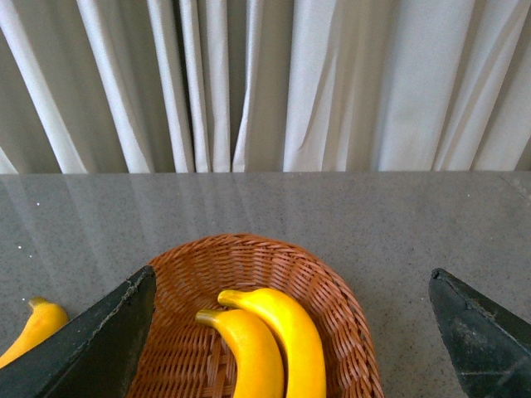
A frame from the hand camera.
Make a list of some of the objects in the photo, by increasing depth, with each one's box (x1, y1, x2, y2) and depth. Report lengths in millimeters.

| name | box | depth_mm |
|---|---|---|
| yellow banana | [196, 309, 284, 398] | 277 |
| yellow banana | [218, 288, 326, 398] | 289 |
| brown wicker basket | [129, 234, 383, 398] | 319 |
| yellow banana | [0, 297, 68, 368] | 335 |
| white curtain | [0, 0, 531, 173] | 607 |

